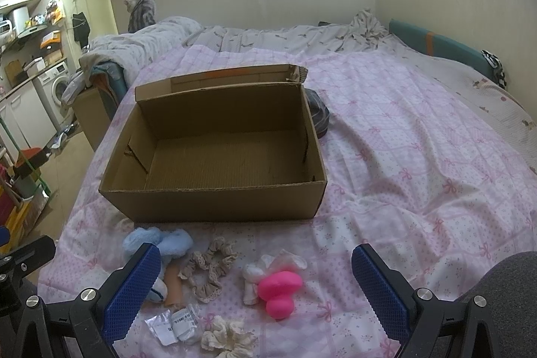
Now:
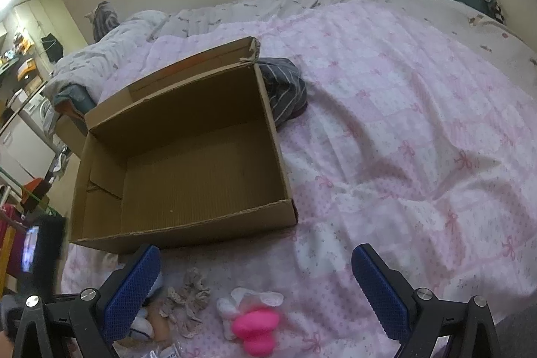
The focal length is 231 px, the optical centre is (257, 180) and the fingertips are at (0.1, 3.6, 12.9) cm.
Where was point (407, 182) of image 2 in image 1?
[404, 198]
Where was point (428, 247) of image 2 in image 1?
[420, 240]
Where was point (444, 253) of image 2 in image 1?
[432, 245]
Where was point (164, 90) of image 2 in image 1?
[209, 88]
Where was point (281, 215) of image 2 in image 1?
[308, 200]
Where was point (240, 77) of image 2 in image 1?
[284, 92]
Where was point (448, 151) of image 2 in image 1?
[438, 178]
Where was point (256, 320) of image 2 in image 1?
[286, 277]
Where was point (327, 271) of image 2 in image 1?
[341, 250]
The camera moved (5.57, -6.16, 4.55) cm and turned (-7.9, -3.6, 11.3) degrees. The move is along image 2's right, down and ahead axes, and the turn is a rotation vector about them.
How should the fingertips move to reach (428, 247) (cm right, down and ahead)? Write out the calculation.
In image 1: (420, 240)
Lens distortion: too large to triangulate
Depth ≈ 16.6 cm
Right of the camera ≈ 16.1 cm
Down from the camera ≈ 6.2 cm
Offset = (right, down, depth) − fingertips = (16.1, 6.2, 16.6) − (0.1, 3.6, 12.9) = (16.0, 2.6, 3.7) cm
Between the fingers? no
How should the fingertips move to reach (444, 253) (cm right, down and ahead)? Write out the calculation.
In image 1: (432, 245)
Lens distortion: too large to triangulate
Depth ≈ 15.2 cm
Right of the camera ≈ 17.1 cm
Down from the camera ≈ 6.7 cm
Offset = (right, down, depth) − fingertips = (17.1, 6.7, 15.2) − (0.1, 3.6, 12.9) = (17.0, 3.1, 2.3) cm
Between the fingers? no
